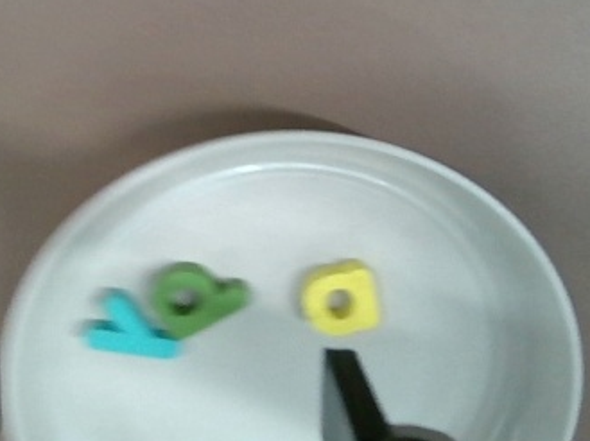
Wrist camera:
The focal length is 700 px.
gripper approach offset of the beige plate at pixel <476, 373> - 8.2 cm
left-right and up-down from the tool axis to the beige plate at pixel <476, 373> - 10.9 cm to the right, then 4.1 cm down
